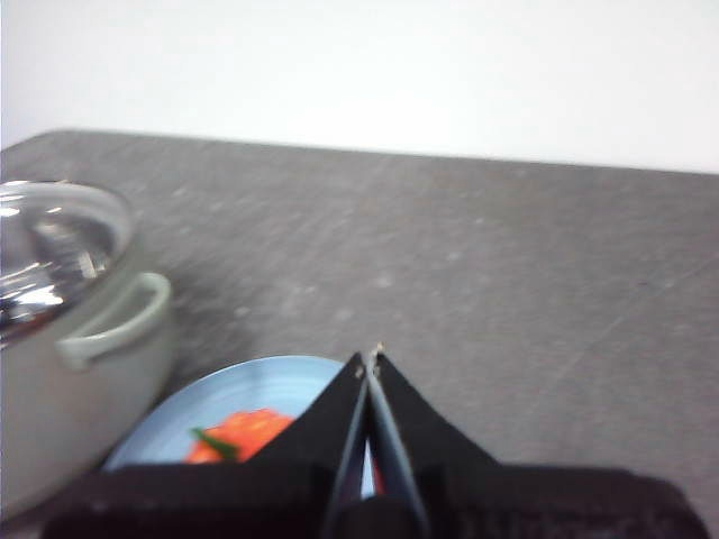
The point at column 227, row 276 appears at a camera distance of 21.2 inches.
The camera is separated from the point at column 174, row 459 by 13.9 inches.
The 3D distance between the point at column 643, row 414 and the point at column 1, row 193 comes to 20.5 inches.
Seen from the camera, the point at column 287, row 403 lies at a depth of 15.4 inches.
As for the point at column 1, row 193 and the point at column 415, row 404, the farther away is the point at column 1, row 193.
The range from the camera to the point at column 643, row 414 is 14.5 inches.
